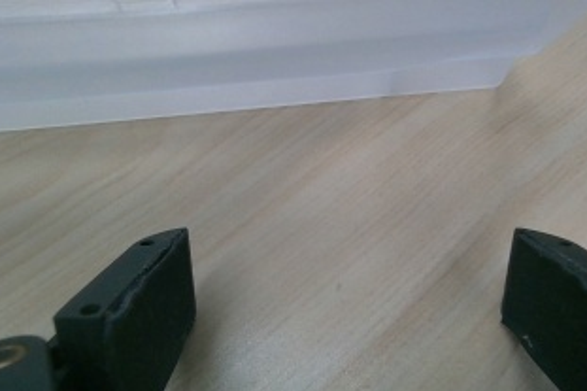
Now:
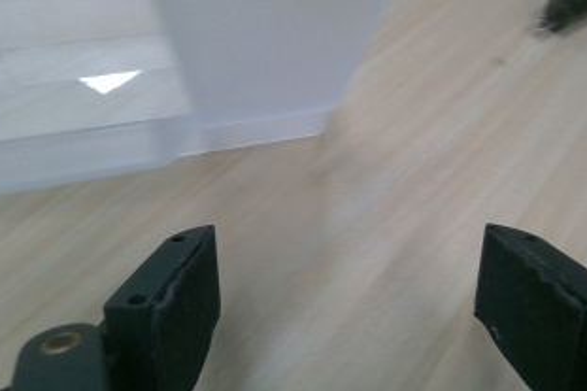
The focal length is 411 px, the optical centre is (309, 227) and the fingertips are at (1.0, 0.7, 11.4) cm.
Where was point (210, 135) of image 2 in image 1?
[391, 78]
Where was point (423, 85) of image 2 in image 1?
out of view
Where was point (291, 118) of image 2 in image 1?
[479, 64]
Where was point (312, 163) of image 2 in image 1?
[490, 115]
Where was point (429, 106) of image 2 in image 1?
out of view
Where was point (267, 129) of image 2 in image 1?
[450, 76]
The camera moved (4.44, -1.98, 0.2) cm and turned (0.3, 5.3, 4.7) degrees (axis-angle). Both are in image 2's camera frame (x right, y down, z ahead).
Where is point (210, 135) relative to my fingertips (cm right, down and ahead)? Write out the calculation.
Same point in image 1: (391, 78)
Lens distortion: small
Without the rotation = (391, 78) rotated by (-0.3, -5.3, -4.7) degrees = (340, 78)
Disparity in x = 340 - 210 = 130 px
Pixels from centre = 340 - 309 = 31 px
Depth = (focal length × move right - pixels from centre × move ahead) / disparity = (411 × 4.44 - 31 × 0.2) / 130 = (1824.84 - 6.2) / 130 = 1818.64 / 130 = 14.0 cm
Right of the camera = (x - centre x) × depth / focal length = (210 - 309) × 14.0 / 411 = -3.4 cm
Down from the camera = (y - centre y) × depth / focal length = (135 - 227) × 14.0 / 411 = -3.1 cm
From the fingertips = (right, down, depth) - fingertips = (-3.4, -3.1, 14.0) - (1.0, 0.7, 11.4) = (-4.4, -3.8, 2.6) cm
Between the fingers? no
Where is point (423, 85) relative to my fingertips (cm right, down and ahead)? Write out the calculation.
Same point in image 1: out of view, so can't triangulate
Depth ≈ 16.3 cm
Right of the camera = (x - centre x) × depth / focal length = (423 - 309) × 16.3 / 411 = 4.5 cm
Down from the camera = (y - centre y) × depth / focal length = (85 - 227) × 16.3 / 411 = -5.6 cm
From the fingertips = (right, down, depth) - fingertips = (4.5, -5.6, 16.3) - (1.0, 0.7, 11.4) = (3.5, -6.3, 4.9) cm
Between the fingers? no
